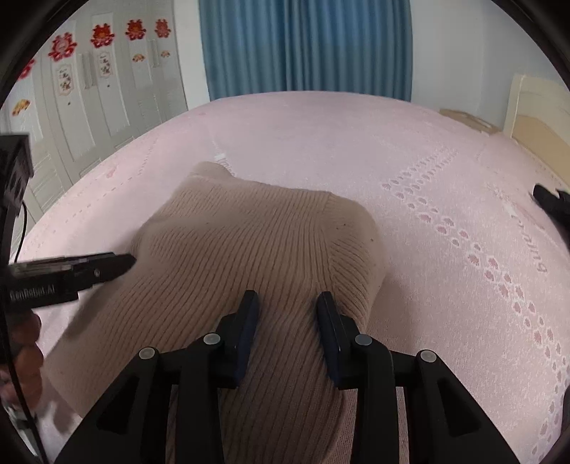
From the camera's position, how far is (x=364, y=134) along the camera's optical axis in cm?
44.0

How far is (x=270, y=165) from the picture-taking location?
0.332 meters

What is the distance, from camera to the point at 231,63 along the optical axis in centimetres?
147.6

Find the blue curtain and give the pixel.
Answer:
(303,46)

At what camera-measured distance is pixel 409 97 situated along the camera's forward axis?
136.0 centimetres

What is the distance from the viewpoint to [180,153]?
0.435m

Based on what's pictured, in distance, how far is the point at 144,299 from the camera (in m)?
0.109

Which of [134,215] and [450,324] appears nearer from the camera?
[450,324]

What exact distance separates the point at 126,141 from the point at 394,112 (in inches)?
73.18

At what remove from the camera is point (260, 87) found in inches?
64.35

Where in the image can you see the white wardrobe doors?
[107, 89]

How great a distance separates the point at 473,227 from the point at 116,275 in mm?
377

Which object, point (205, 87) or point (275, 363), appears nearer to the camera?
point (275, 363)

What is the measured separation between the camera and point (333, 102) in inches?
29.72

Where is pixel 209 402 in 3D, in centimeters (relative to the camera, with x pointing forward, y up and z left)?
(4.5, -4.4, 2.2)

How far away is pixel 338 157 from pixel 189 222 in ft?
0.884

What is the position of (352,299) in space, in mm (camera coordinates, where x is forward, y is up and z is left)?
(116, -32, -35)

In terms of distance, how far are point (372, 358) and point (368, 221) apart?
0.365ft

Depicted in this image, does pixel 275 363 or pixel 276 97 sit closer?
pixel 275 363
